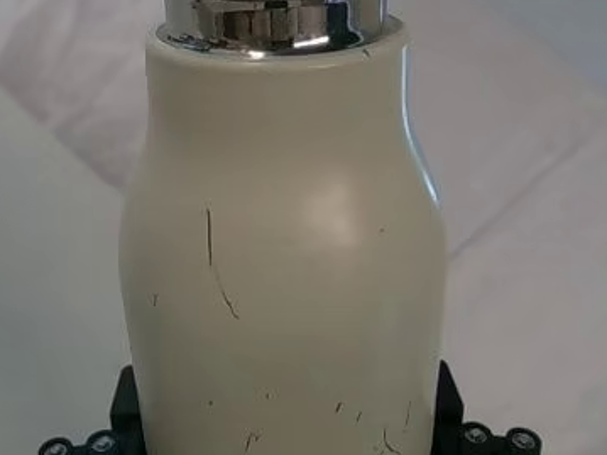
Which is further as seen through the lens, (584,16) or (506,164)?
(584,16)

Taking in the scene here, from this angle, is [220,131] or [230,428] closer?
[220,131]

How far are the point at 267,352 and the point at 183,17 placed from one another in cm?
6.2

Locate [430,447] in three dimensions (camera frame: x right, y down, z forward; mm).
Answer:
(29, 50, 159)

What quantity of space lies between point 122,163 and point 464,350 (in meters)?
0.348

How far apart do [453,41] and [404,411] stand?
0.429m

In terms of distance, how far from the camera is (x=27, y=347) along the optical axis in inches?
14.36

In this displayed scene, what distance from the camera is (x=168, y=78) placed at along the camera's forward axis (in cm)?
11.3

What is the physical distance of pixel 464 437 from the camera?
158mm

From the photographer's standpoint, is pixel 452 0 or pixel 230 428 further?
pixel 452 0

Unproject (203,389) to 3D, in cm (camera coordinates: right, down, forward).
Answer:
(-2.0, 3.2, 13.2)

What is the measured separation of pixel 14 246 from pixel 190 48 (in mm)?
355

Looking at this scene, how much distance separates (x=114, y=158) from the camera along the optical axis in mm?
622

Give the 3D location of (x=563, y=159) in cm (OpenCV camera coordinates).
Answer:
(19.8, -5.2, 51.8)

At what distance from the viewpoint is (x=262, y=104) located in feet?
0.354

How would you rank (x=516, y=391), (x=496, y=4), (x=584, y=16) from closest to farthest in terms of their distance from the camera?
(x=496, y=4)
(x=516, y=391)
(x=584, y=16)

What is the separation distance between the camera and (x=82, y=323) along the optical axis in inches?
16.08

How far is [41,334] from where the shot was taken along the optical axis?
0.379 meters

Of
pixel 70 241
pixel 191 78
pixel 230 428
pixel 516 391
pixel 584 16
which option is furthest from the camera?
pixel 584 16

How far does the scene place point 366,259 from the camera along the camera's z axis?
0.396ft

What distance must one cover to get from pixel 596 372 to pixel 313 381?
0.492 meters

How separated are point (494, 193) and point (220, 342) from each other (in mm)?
444

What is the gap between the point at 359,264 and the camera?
0.120 meters
